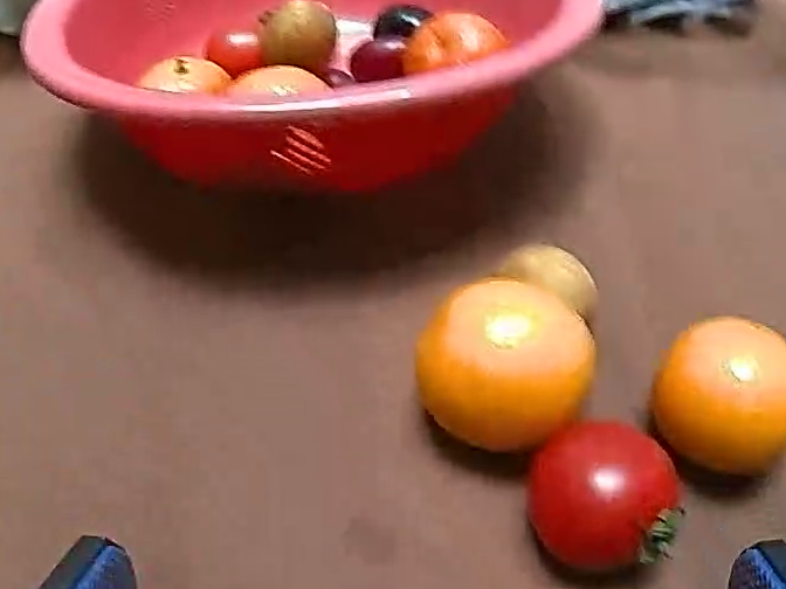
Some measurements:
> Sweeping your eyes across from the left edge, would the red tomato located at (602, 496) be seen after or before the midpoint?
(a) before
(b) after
b
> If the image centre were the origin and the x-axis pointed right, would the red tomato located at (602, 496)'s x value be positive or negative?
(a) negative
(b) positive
b
